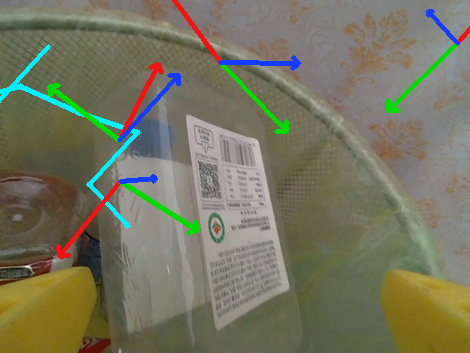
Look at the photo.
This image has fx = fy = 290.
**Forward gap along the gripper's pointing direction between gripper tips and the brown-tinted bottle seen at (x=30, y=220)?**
0.063 metres in the pointing direction.

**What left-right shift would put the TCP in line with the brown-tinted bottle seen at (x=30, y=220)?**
Something like 0.117 metres to the left.

